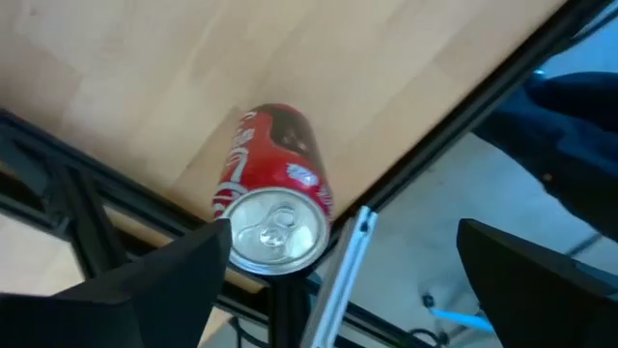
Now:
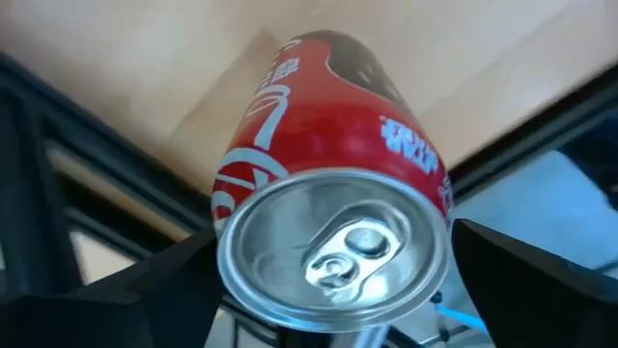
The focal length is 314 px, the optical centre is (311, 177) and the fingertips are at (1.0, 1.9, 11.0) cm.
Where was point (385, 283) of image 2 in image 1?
[300, 244]
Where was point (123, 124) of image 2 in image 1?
[143, 177]
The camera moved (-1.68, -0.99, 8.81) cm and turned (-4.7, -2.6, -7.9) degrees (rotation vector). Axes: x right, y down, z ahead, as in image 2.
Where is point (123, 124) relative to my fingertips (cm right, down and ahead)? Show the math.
In image 1: (143, 177)
Lens distortion: small
Without the rotation = (143, 177) rotated by (4.7, 2.6, 7.9) degrees = (163, 130)
Shift in x = 163 - 123 = 40 px
Pixels from centre = 163 - 311 = -148 px
Depth = (focal length * move right - pixels from centre * move ahead) / shift = (314 * (-1.68) - (-148) * 8.81) / 40 = (-527.52 - (-1303.88)) / 40 = 776.36 / 40 = 19.4 cm
Right of the camera ~ -11.8 cm
Down from the camera ~ -3.3 cm
From the fingertips = (right, down, depth) - fingertips = (-11.8, -3.3, 19.4) - (1.0, 1.9, 11.0) = (-12.8, -5.2, 8.4) cm
Would the fingertips close on that exact spot? no
